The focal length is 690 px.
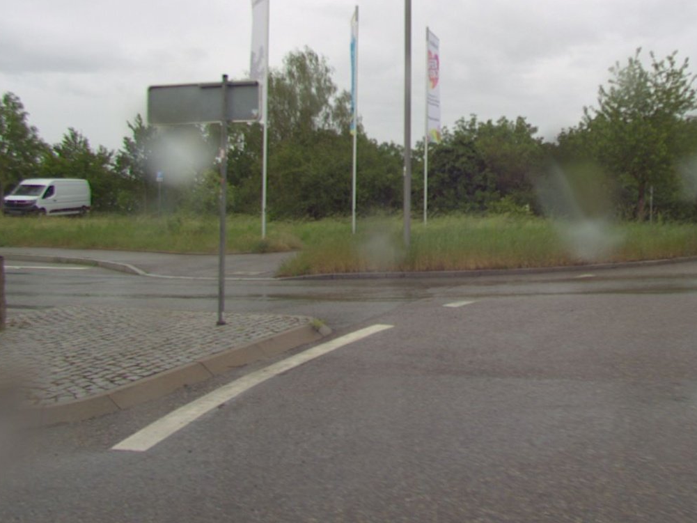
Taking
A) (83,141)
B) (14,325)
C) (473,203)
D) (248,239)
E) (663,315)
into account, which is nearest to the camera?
(663,315)

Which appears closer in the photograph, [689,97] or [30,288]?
[30,288]

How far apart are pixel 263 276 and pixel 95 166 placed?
42.1 metres

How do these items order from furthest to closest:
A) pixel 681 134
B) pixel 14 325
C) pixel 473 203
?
1. pixel 473 203
2. pixel 681 134
3. pixel 14 325

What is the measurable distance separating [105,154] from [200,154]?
11570 millimetres

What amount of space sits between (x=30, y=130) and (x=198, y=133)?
2376 cm

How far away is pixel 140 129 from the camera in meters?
49.7

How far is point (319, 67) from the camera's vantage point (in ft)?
164

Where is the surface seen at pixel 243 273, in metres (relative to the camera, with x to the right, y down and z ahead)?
(-2.21, 0.23, 15.62)

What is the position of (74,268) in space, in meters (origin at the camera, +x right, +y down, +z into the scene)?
(-6.89, 0.12, 19.03)

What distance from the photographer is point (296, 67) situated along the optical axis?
47.8 m

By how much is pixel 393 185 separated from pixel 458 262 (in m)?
25.6

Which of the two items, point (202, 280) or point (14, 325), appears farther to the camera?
point (202, 280)

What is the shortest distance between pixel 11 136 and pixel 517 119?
47277 mm

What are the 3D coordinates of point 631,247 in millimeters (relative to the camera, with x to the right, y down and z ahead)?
(6081, -268, 14310)

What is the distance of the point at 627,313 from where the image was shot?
821 centimetres

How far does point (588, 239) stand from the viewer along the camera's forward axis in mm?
13947

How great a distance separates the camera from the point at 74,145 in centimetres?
5218

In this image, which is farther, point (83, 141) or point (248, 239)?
point (83, 141)

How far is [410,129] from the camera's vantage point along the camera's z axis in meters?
14.5

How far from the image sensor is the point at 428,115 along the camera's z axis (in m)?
25.5

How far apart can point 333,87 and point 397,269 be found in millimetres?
39748

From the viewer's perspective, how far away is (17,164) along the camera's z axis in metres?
45.8
